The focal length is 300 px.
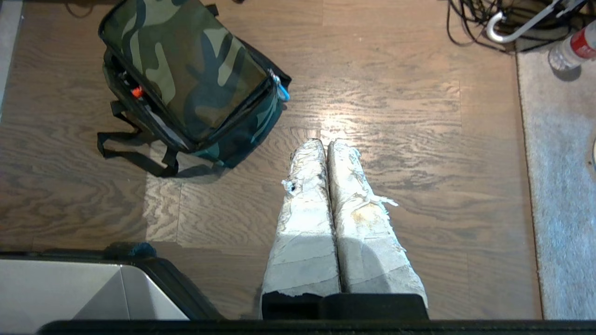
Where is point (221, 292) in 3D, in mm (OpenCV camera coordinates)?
(-151, 242, 585)

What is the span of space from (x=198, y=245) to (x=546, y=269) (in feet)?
2.295

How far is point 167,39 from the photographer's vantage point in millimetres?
496

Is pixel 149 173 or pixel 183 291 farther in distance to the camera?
pixel 149 173

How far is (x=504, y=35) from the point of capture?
658mm

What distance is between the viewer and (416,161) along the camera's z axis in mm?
624

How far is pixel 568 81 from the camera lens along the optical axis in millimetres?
650

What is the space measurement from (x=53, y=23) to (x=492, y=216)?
1.050m

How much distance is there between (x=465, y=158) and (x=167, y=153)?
583 millimetres

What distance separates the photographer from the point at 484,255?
59.4 centimetres

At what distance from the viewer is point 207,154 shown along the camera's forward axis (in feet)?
1.646

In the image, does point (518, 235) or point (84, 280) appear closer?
point (84, 280)

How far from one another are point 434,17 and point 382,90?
21.8 cm

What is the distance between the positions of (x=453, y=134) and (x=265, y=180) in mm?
405

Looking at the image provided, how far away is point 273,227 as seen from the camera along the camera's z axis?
60.9 cm

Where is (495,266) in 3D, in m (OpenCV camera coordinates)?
(0.387, 0.194, 0.592)

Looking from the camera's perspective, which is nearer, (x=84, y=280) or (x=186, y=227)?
(x=84, y=280)

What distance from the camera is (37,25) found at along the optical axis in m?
0.688

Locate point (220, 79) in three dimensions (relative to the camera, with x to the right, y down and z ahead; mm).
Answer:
(-128, -146, 494)

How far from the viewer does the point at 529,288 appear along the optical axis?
1.956 ft

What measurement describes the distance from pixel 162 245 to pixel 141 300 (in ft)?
0.830
